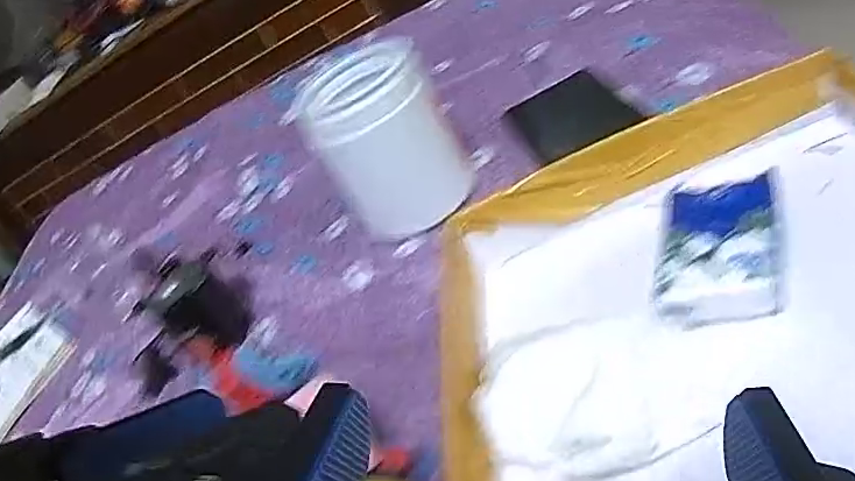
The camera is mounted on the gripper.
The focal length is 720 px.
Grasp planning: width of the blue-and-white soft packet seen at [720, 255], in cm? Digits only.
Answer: 5.7
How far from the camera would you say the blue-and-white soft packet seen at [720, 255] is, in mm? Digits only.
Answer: 307
